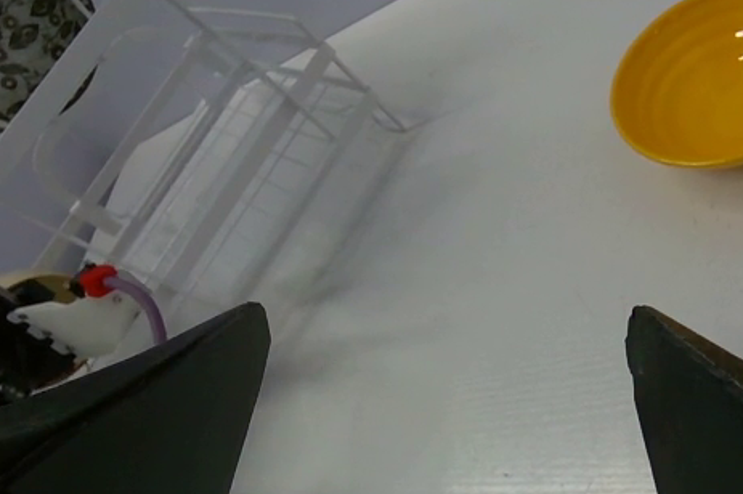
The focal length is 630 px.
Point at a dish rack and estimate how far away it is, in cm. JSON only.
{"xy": [244, 77], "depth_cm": 68.3}
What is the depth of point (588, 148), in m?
0.432
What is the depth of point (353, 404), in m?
0.442
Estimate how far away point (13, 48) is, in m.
0.384
